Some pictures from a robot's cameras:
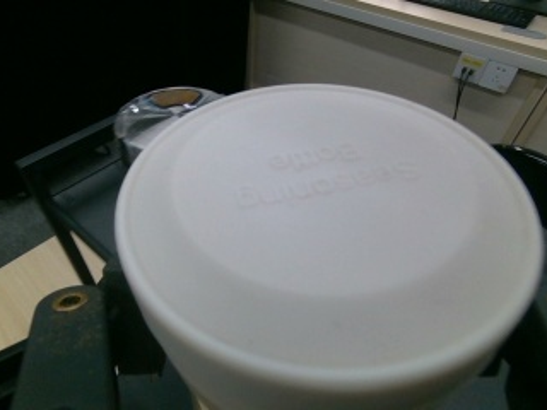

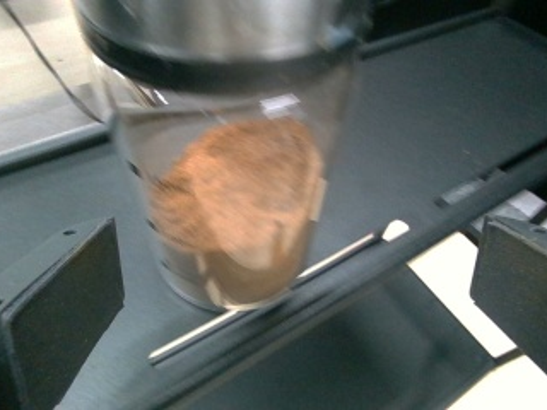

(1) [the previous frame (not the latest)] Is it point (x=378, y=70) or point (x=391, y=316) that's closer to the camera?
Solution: Point (x=391, y=316)
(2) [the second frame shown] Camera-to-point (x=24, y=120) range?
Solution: 62.4in
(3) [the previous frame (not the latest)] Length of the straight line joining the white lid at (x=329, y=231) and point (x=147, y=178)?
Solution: 1.6in
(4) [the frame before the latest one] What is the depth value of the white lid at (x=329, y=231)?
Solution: 2.8in
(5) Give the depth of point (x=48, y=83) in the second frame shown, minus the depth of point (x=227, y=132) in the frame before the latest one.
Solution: 64.6in
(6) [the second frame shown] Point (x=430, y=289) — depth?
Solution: 19.0in
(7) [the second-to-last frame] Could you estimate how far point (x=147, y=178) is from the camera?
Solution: 3.1in
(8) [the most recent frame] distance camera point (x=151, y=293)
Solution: 6.7in
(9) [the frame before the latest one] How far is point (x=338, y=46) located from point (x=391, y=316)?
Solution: 64.4in
